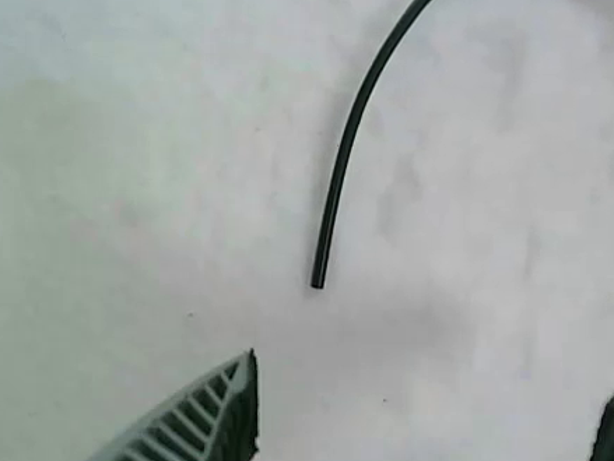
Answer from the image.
Operator: Check if pixel <512, 80> is closer to camera than pixel <65, 3>.
Robot: Yes
Operator: Does pixel <246, 348> lie beyond 9.9 centimeters of the camera?
Robot: Yes
Operator: Roughly how far is pixel <309, 6> from pixel <246, 348> in the actual scene?
Robot: 9.9 centimeters
Operator: Give me the depth of pixel <206, 426>.
Robot: 10.1 centimeters
